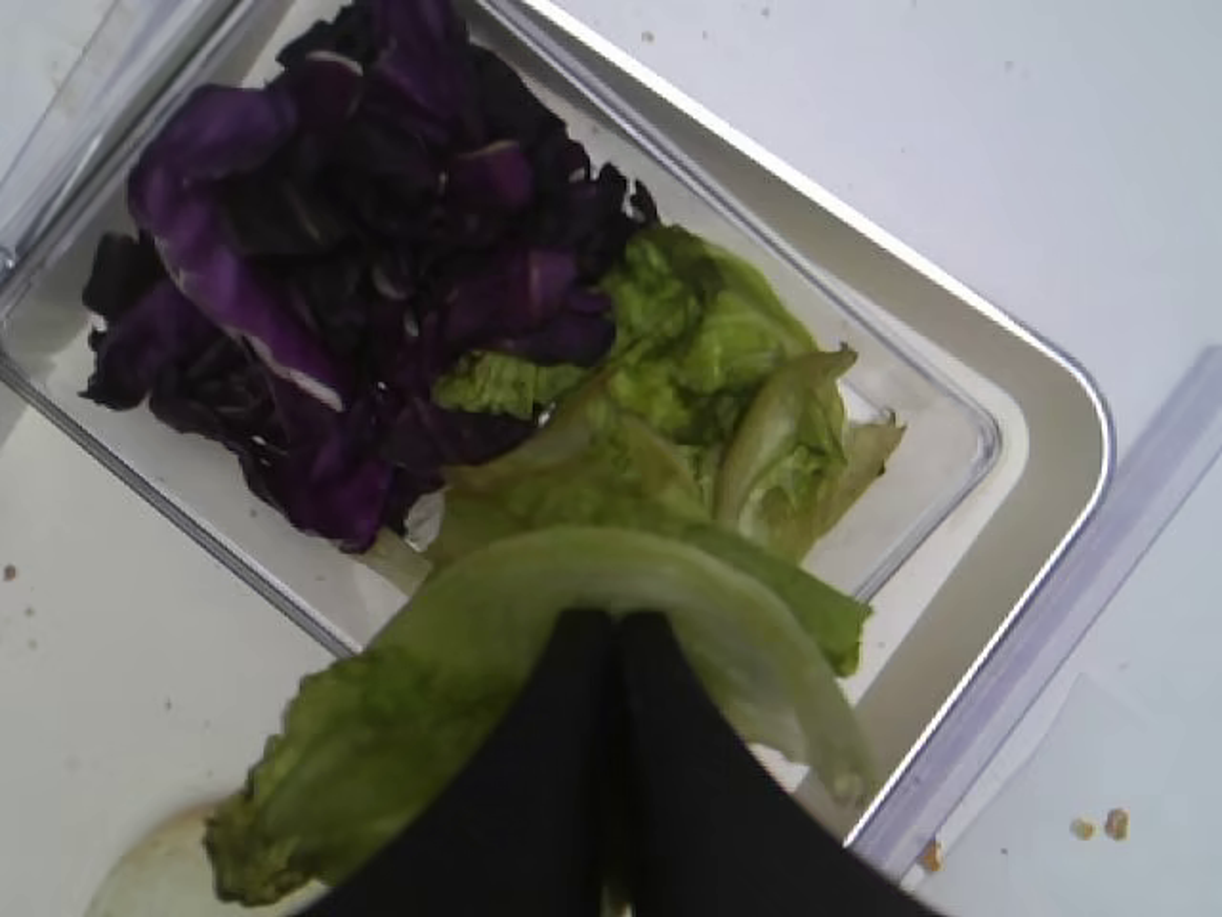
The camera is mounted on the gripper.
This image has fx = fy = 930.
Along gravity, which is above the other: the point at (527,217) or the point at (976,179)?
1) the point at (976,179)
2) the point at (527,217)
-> 2)
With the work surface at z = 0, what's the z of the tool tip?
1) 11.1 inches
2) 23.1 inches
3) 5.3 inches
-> 3)
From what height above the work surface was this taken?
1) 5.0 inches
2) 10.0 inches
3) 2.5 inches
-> 2)
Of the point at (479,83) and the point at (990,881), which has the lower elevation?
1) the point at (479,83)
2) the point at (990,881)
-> 2)
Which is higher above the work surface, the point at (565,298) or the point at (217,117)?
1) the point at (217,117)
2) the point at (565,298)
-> 1)
